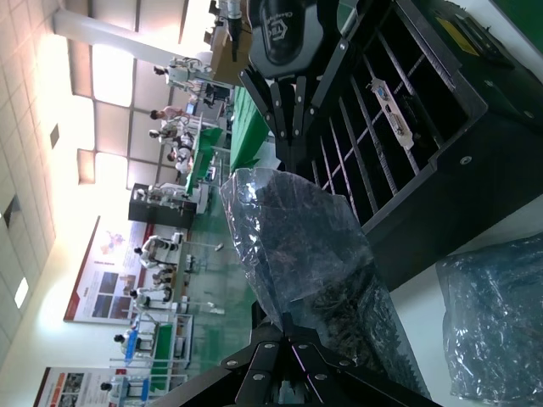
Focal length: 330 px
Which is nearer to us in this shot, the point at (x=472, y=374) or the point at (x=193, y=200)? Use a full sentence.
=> Measured from the camera, the closer of the point at (x=472, y=374) and the point at (x=193, y=200) is the point at (x=472, y=374).
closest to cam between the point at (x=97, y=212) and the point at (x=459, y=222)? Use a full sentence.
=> For the point at (x=97, y=212) versus the point at (x=459, y=222), closer to the camera is the point at (x=459, y=222).
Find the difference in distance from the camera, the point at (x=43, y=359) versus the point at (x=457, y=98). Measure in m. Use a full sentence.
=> The extra depth of the point at (x=43, y=359) over the point at (x=457, y=98) is 5.94 metres.
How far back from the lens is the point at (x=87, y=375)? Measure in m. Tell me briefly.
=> The depth of the point at (x=87, y=375) is 6.28 metres.
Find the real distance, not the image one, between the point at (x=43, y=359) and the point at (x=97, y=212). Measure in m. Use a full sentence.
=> The point at (x=43, y=359) and the point at (x=97, y=212) sit about 3.35 metres from each other.
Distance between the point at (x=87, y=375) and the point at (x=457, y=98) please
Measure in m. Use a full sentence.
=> A string stretched from the point at (x=87, y=375) to the point at (x=457, y=98) would measure 7.78 metres.
